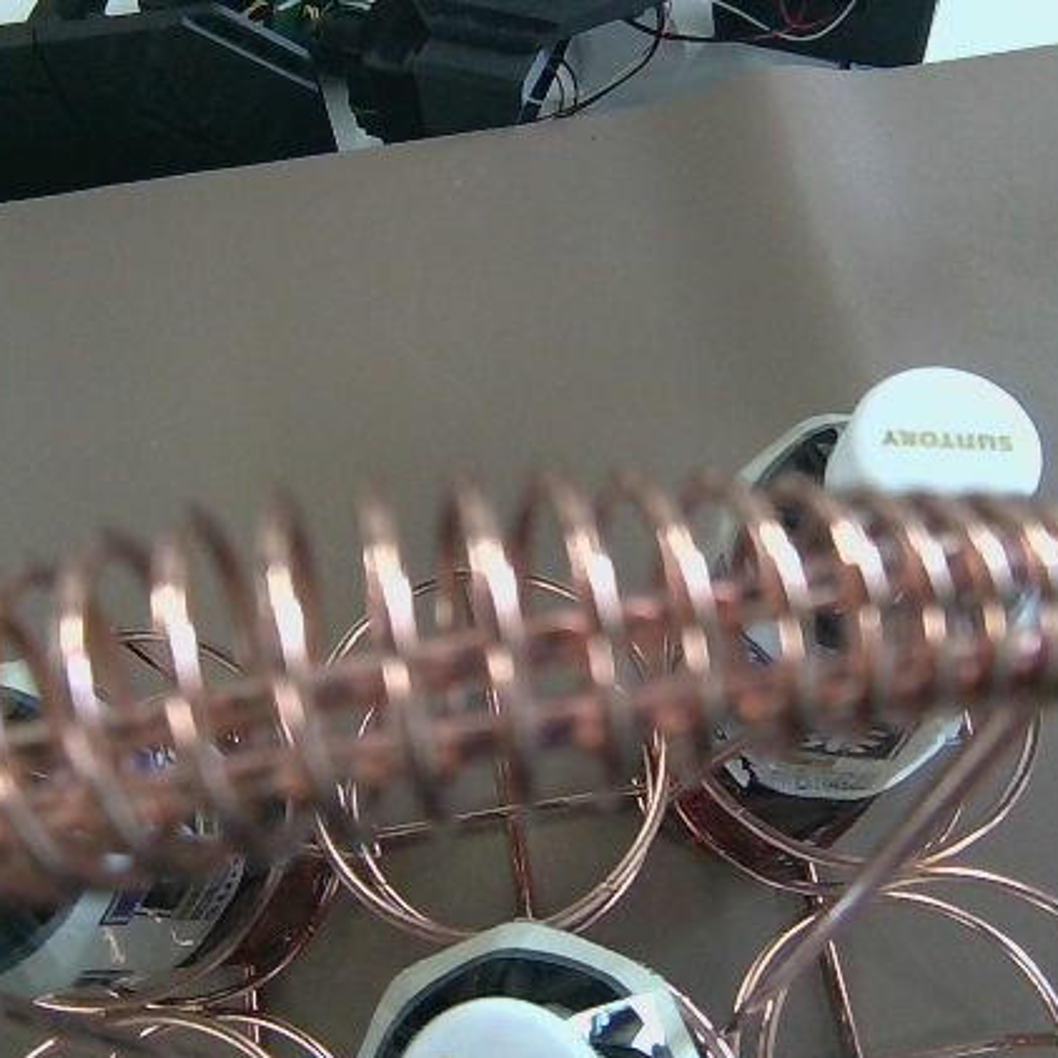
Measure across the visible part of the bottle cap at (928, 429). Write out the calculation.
Real size ≈ 2.9 cm
Edge pixels: (843, 429), (1034, 429)
Size in pixels = 1034 - 843 = 191 px
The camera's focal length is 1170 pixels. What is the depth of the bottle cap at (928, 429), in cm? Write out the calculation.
Depth = focal length * real size / size in pixels = 1170 * 2.9 / 191 = 17.8 cm
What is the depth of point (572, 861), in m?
0.369
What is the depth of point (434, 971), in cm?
20.6
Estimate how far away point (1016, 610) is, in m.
0.110
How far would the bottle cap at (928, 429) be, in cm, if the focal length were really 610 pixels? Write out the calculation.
Depth = focal length * real size / size in pixels = 610 * 2.9 / 191 = 9.3 cm
